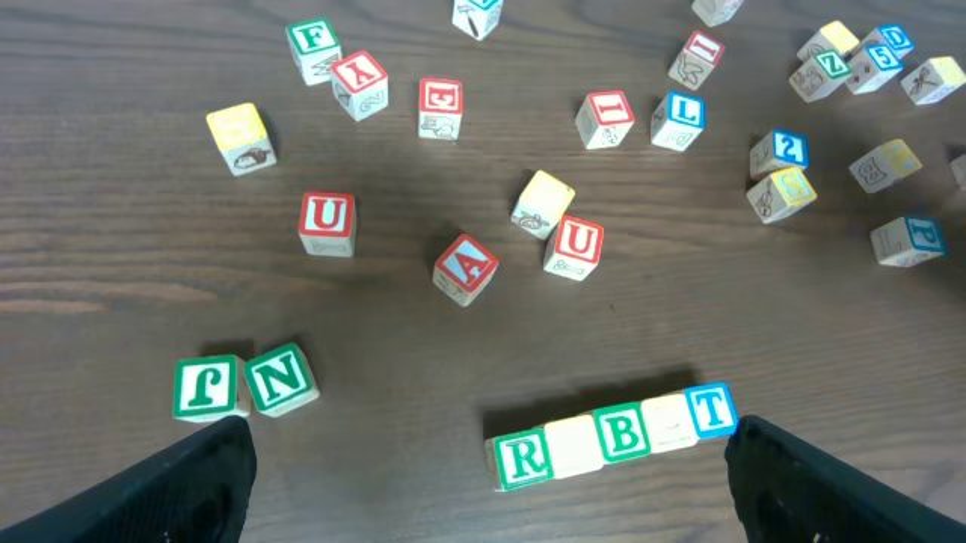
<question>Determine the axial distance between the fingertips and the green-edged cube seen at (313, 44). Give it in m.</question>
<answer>0.309</answer>
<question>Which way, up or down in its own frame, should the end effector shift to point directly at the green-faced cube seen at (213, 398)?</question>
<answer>down</answer>
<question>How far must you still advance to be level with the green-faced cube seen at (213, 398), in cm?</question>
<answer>12.6</answer>
